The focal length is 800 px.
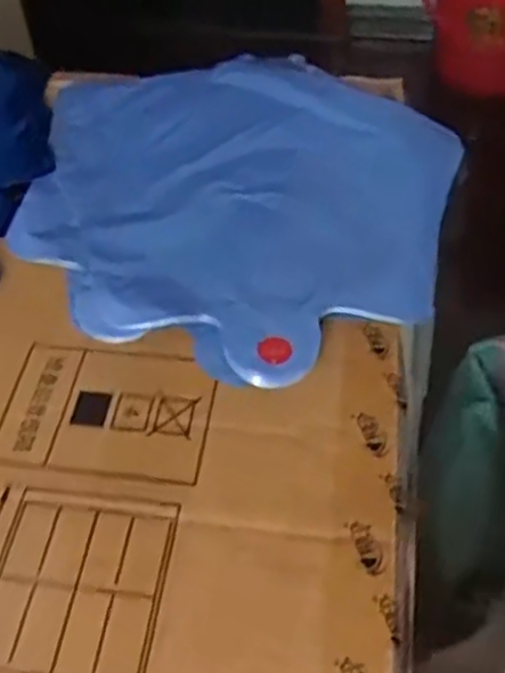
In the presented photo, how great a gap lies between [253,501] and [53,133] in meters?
0.28

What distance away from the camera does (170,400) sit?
0.35 metres

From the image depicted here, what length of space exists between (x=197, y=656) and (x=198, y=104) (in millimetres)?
339

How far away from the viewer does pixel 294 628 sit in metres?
0.29

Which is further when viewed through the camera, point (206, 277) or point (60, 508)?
point (206, 277)

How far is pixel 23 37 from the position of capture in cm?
128.1

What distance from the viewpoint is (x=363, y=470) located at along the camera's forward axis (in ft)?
1.08

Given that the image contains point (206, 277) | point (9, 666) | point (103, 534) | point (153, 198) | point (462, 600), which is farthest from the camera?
point (462, 600)

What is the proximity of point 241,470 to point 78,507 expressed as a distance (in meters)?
0.07

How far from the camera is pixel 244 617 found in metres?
0.29

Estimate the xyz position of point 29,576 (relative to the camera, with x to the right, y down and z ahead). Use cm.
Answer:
(-8.4, 9.0, 30.1)

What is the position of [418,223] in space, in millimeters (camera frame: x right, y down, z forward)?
(88, -60, 420)

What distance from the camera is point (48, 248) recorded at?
41.2 centimetres

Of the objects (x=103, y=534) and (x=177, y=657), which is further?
(x=103, y=534)

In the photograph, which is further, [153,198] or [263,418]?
[153,198]

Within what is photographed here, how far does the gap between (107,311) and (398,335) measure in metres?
0.14

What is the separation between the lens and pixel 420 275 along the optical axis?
396 millimetres

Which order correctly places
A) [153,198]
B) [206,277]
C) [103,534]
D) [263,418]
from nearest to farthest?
[103,534] → [263,418] → [206,277] → [153,198]

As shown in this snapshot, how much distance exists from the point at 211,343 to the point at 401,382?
8.8cm

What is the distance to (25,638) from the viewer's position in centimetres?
28.6

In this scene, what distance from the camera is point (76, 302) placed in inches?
15.22

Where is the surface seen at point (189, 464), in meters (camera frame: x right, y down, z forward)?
(-0.026, 0.052, 0.331)

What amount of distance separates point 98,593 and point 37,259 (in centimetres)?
18.4
